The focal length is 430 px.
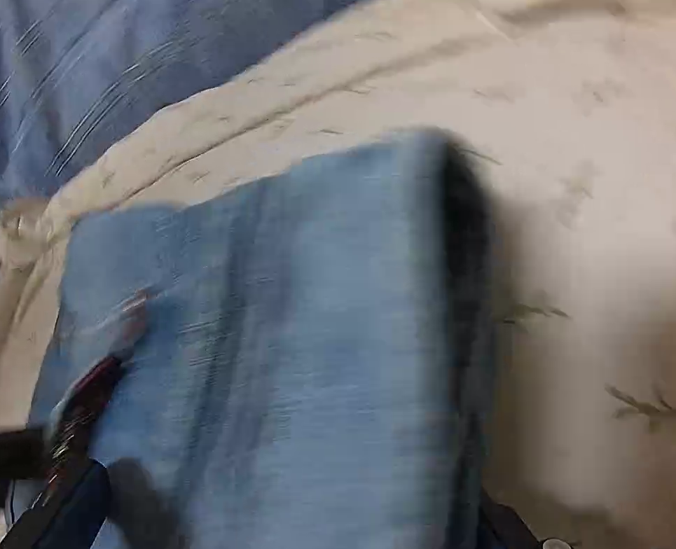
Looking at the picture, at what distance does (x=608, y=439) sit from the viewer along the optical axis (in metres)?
0.092

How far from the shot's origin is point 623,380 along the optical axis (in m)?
0.098

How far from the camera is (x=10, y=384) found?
311 millimetres

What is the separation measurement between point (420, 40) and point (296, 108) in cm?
9.8

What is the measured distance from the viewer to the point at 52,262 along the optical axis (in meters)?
0.413

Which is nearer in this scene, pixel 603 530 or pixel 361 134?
pixel 603 530

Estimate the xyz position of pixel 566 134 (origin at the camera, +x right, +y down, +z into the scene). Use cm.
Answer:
(9.5, -6.0, 15.4)

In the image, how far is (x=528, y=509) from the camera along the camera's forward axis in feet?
0.300

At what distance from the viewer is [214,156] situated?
30.6cm

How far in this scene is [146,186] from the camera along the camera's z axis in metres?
0.357

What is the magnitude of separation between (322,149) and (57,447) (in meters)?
0.194

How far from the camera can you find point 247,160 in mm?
270

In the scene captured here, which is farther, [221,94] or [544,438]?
[221,94]

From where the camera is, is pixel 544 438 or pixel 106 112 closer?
pixel 544 438

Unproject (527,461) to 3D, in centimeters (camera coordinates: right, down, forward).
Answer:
(5.3, 4.7, 10.0)

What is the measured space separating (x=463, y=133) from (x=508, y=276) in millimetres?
81

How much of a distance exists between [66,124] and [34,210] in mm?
125

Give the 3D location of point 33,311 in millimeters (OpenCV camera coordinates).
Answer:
(-319, 29, 372)

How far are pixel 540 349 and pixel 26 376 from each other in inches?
15.14

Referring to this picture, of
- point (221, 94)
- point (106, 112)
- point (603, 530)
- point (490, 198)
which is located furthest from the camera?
point (106, 112)

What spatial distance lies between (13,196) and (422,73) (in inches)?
24.65

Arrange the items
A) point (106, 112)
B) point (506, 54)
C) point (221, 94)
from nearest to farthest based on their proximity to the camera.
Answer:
point (506, 54)
point (221, 94)
point (106, 112)

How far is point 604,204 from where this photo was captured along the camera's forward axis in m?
0.130
